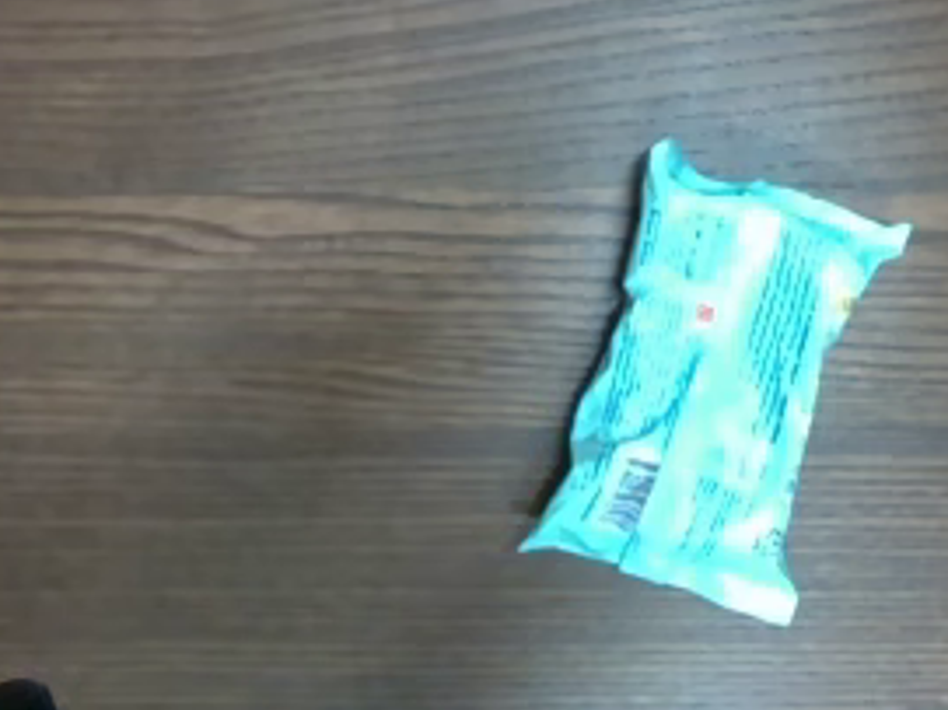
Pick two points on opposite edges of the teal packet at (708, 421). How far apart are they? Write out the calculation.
True size ≈ 12.1 cm
Edges: (656, 583), (784, 191)
Apparent size = √((784 - 656)² + (583 - 191)²) = 412 px
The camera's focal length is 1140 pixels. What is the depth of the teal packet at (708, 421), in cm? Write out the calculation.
Depth = focal length × true size / apparent size = 1140 × 12.1 / 412 = 33.5 cm
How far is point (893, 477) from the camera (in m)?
0.361
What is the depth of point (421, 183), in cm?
34.6
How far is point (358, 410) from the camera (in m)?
0.349
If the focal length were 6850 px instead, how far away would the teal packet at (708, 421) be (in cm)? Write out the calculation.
Depth = focal length × true size / apparent size = 6850 × 12.1 / 412 = 201.2 cm
